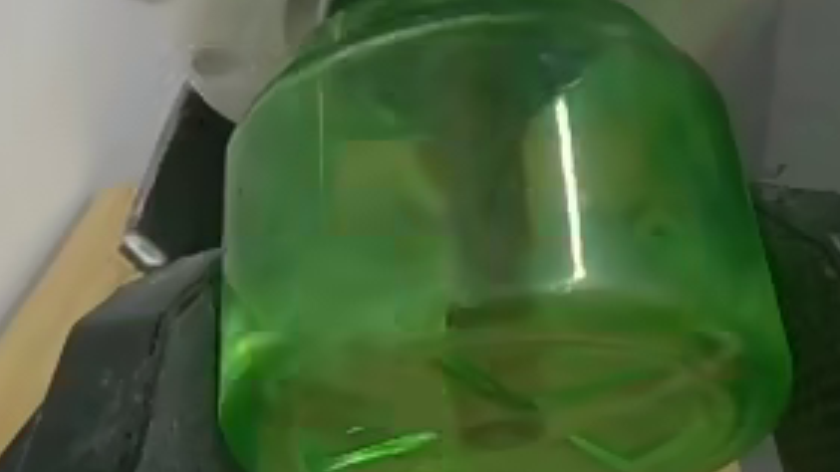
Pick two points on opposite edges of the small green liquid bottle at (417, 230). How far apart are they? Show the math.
True size: about 4.0 cm
Endpoints: (225, 230), (757, 230)
Apparent size = 757 - 225 = 532 px
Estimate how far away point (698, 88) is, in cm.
9.2
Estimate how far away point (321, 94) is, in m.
0.089
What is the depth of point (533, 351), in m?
0.081
